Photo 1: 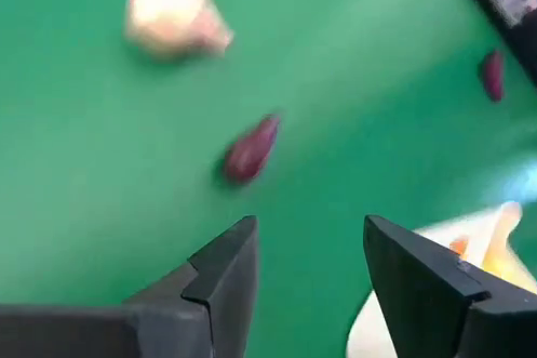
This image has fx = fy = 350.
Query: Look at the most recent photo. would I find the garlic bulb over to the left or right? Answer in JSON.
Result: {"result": "left"}
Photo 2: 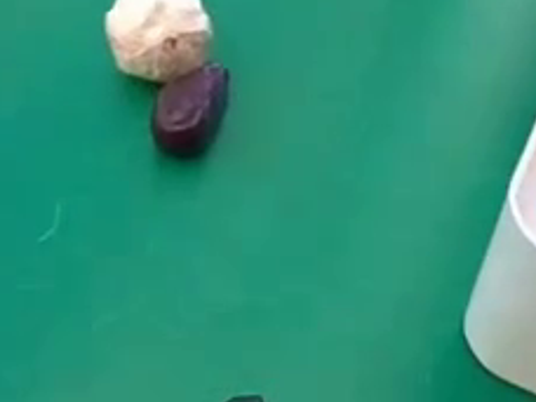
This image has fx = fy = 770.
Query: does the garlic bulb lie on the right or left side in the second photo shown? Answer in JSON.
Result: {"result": "left"}
